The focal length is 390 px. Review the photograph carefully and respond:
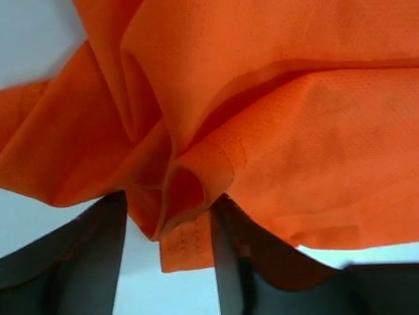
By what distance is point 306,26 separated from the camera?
125 millimetres

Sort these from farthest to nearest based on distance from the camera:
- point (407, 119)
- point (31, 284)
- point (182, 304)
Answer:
1. point (182, 304)
2. point (407, 119)
3. point (31, 284)

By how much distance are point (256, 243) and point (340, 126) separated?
0.07m

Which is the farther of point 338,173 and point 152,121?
point 338,173

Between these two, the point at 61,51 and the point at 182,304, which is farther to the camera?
the point at 182,304

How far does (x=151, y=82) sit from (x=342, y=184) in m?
0.09

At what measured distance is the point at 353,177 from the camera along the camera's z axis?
0.16 m

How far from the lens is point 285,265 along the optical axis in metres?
0.08

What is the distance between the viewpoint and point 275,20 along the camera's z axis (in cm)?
11.9

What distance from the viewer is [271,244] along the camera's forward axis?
0.304ft

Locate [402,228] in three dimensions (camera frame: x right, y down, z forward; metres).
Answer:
(0.088, 0.032, 0.185)

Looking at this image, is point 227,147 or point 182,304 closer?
point 227,147

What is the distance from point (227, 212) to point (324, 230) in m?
0.08

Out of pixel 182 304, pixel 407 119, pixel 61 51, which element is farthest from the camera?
pixel 182 304

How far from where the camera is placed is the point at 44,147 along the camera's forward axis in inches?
4.96

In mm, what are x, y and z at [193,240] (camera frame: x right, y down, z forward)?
(-7, 34, 162)

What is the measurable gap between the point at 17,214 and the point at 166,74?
94mm

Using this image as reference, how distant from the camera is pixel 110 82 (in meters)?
0.12

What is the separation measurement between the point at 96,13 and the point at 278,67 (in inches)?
2.35

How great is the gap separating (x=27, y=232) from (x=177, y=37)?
0.11 m

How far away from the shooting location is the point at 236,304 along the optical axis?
3.41 inches

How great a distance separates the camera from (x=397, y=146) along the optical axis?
15.5cm

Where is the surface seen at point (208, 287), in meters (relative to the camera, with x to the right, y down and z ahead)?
(-0.001, 0.067, 0.204)
